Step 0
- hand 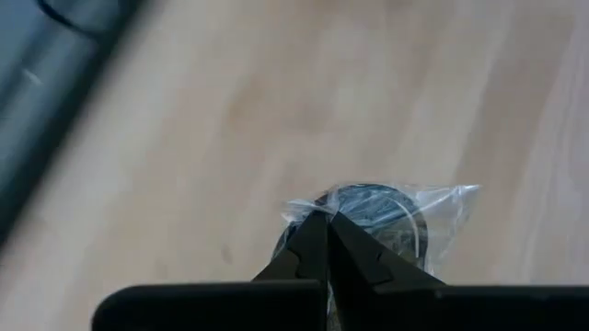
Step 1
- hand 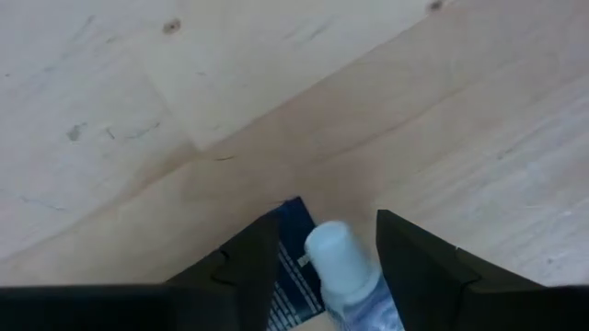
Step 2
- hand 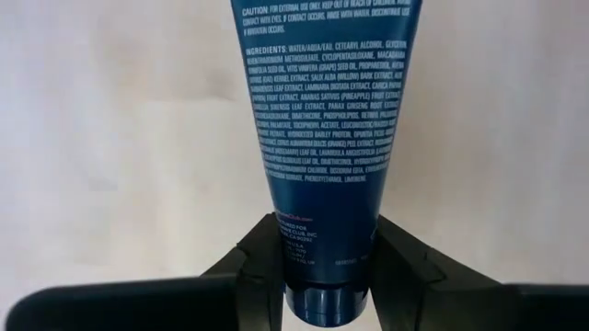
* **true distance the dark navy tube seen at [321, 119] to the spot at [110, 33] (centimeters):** 12.8
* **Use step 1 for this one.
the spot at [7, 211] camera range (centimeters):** 9.4
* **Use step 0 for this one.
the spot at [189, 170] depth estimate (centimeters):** 23.4
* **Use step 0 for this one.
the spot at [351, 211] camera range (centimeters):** 11.7
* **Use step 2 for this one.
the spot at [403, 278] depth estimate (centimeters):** 6.7
